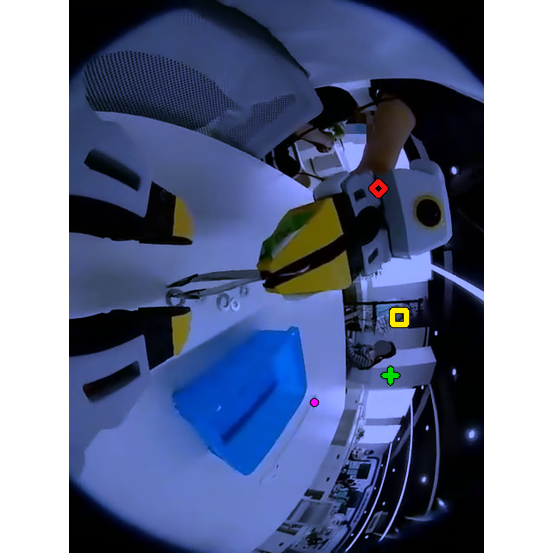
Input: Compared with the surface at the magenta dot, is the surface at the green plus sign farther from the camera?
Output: Yes
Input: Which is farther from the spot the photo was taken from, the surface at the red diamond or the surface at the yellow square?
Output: surface at the yellow square
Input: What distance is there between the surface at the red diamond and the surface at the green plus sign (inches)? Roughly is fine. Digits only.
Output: 180
